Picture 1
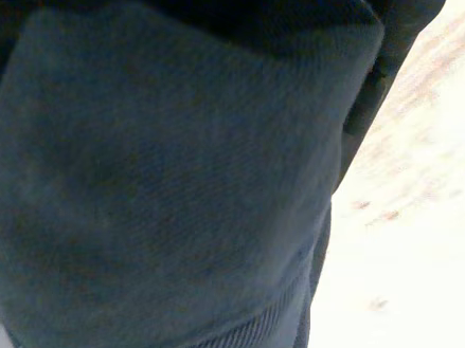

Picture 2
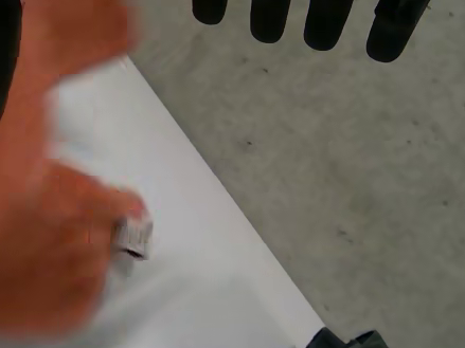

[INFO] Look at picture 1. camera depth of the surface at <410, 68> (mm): 624
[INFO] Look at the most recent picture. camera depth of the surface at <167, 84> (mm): 728
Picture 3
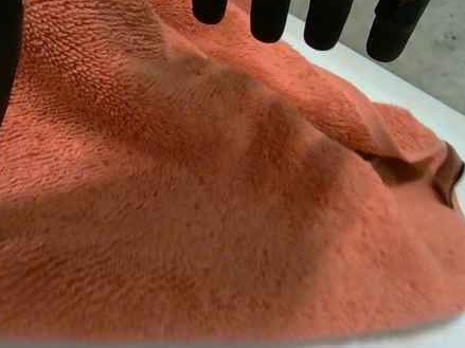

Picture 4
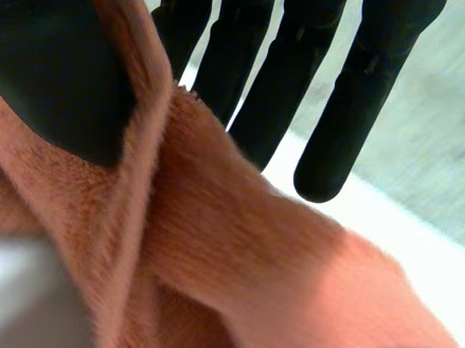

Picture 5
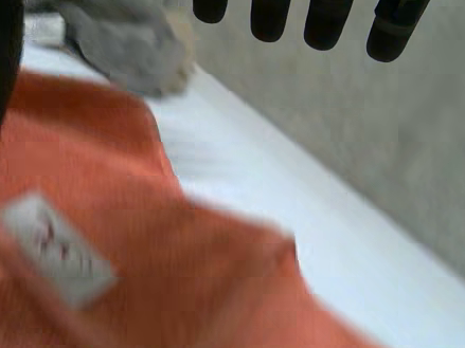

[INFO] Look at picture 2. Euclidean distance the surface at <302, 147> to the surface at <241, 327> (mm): 333
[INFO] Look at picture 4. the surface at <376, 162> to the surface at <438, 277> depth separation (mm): 179
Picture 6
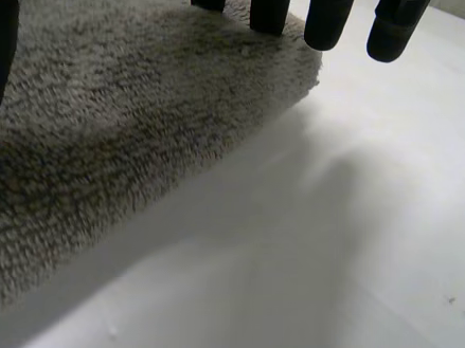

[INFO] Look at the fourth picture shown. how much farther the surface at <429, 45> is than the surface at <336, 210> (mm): 127
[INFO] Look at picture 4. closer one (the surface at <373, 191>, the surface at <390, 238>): surface at <390, 238>
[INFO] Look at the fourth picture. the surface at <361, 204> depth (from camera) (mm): 510
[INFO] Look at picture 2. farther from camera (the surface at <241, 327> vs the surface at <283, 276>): surface at <283, 276>
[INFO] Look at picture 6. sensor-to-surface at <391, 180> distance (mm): 204
